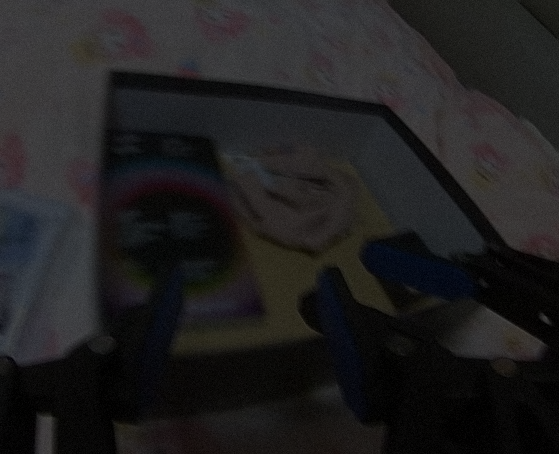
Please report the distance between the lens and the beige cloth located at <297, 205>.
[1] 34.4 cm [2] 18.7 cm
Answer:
1
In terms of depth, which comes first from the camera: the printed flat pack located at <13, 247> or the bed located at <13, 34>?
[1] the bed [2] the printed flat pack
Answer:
2
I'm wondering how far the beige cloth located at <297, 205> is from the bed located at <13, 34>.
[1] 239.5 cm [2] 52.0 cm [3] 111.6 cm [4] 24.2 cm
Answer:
2
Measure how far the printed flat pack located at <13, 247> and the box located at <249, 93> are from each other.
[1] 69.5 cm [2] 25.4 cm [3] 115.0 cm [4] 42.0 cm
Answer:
2
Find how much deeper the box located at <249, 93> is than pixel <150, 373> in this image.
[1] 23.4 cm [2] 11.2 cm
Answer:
1
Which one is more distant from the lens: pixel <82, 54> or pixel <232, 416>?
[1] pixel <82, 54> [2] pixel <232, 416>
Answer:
1
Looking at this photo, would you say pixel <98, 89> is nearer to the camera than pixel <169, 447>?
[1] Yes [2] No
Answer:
2
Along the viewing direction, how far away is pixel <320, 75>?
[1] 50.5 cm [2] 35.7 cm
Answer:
1
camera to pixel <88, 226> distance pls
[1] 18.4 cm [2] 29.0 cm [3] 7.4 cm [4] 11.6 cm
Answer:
2
